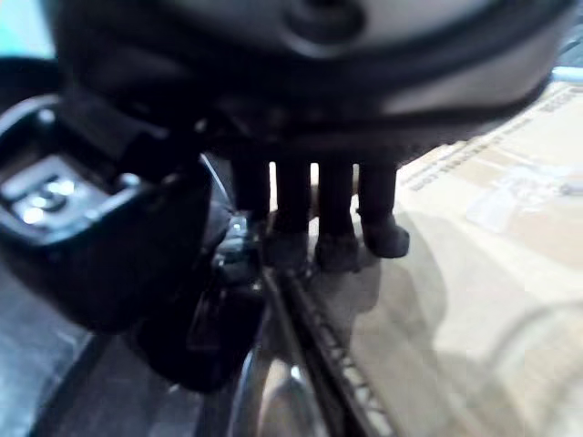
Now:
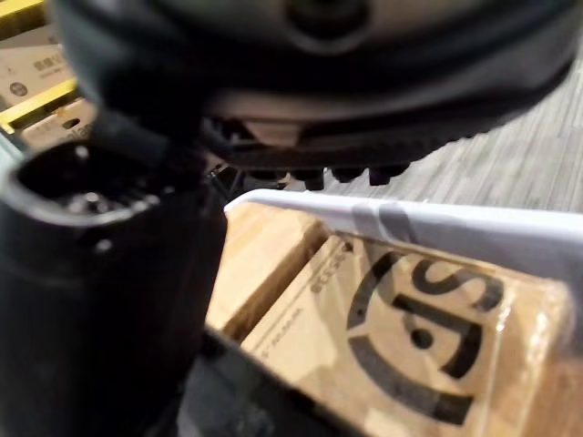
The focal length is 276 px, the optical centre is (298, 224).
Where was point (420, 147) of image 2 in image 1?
on the gripper
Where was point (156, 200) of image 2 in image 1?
moved
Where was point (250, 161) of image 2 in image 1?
on the gripper
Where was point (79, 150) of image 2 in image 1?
moved
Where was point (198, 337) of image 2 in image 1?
on the gripper
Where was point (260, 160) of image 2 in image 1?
on the gripper
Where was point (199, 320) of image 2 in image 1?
on the gripper
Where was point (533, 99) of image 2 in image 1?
on the gripper
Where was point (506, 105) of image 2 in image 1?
on the gripper
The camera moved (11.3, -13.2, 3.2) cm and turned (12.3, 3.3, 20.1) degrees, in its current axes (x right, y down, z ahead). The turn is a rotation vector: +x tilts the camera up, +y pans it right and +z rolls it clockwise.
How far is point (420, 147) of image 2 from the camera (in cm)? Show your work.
Match in image 1: it moves with the camera, so can't triangulate
Estimated depth ≈ 6.3 cm
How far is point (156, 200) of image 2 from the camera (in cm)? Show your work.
Match in image 1: it moved, so can't triangulate
Estimated depth ≈ 5.1 cm
